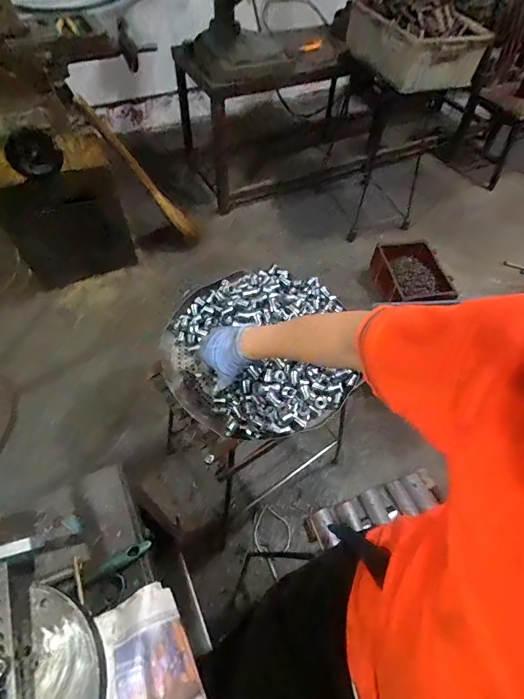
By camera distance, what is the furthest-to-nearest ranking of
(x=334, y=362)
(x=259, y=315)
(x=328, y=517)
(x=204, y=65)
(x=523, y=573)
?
1. (x=204, y=65)
2. (x=259, y=315)
3. (x=328, y=517)
4. (x=334, y=362)
5. (x=523, y=573)

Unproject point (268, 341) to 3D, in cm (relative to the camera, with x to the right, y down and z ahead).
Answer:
(0.9, -1.2, 54.5)

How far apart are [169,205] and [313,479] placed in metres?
1.299

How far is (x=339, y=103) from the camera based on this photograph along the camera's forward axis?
7.853 feet

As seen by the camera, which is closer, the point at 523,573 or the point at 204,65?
the point at 523,573

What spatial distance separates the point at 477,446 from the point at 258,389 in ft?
1.456

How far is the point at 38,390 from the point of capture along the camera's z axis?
1.331 meters

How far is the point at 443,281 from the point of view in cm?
164.5

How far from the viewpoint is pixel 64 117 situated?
1.275m

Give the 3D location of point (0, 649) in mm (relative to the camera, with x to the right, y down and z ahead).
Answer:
(-229, 263, 332)

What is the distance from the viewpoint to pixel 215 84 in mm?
1849

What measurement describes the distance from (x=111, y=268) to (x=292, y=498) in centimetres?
126.7

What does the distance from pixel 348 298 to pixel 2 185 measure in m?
1.491

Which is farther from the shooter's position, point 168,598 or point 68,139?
point 68,139

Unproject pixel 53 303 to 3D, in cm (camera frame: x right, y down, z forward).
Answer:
(-94.6, -20.9, 172.0)

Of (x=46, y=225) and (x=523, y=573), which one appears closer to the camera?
(x=523, y=573)

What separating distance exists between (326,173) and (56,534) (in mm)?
2144

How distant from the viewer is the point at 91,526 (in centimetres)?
53.7

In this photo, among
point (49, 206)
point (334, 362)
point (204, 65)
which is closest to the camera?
point (334, 362)

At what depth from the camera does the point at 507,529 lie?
0.209 m

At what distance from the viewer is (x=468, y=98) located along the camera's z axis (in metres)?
2.053

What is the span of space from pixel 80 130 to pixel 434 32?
1.290 meters

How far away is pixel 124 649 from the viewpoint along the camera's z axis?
0.435 m
